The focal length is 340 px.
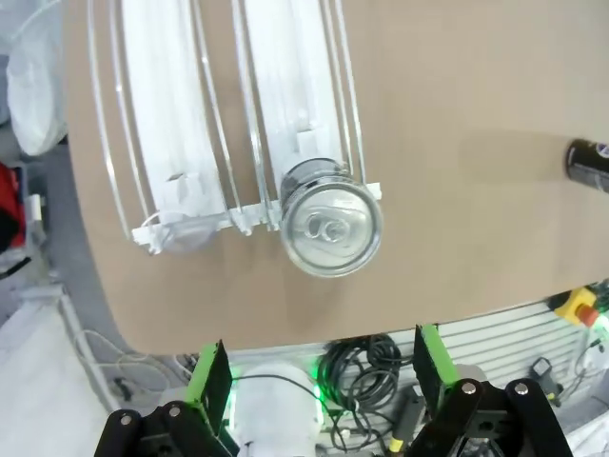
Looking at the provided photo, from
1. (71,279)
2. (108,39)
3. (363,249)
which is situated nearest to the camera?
(363,249)

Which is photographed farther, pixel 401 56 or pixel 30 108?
pixel 30 108

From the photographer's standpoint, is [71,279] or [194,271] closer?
[194,271]

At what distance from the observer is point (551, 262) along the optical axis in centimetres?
38.5

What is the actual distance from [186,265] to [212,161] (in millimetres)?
111

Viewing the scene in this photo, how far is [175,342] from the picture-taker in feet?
1.213

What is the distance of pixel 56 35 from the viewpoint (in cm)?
50.3

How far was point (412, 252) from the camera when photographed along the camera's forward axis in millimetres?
357

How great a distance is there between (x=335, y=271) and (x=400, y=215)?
0.174 metres

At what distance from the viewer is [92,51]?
24.8 centimetres

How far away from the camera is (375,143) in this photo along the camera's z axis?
1.025ft

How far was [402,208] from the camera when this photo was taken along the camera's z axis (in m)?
0.339

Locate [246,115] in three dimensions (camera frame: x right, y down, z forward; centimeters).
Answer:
(-5.8, -11.8, 29.1)

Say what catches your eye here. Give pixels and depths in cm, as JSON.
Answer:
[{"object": "Pepsi can", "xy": [333, 228], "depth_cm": 18.3}]

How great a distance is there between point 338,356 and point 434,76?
423 mm

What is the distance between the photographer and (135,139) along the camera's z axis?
28.5 cm

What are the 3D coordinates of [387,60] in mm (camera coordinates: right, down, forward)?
(71, -174, 285)

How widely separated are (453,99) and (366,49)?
100 millimetres
